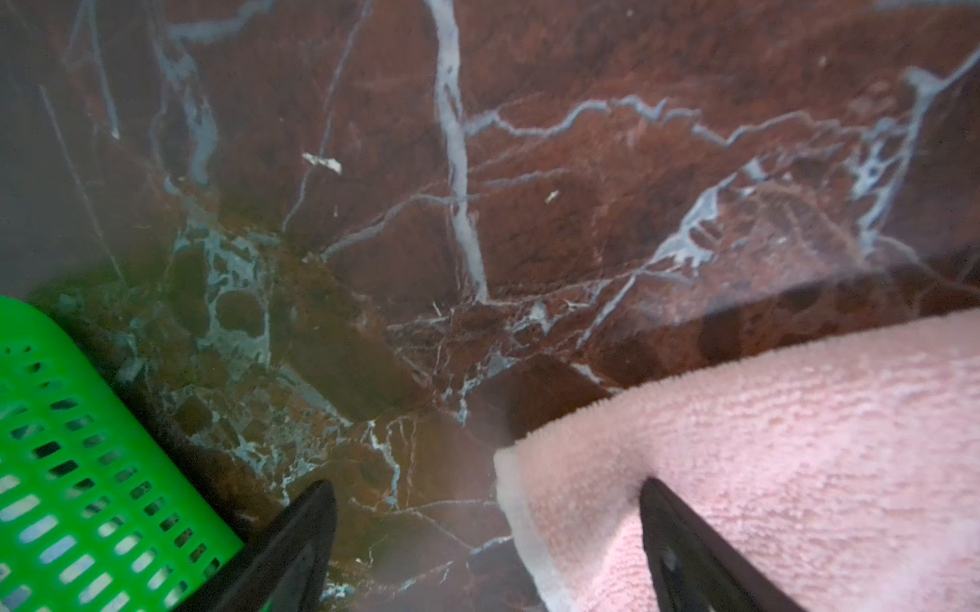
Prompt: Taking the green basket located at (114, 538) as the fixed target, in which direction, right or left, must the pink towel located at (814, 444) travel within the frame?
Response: left

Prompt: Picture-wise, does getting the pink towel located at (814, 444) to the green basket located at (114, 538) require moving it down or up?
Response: down

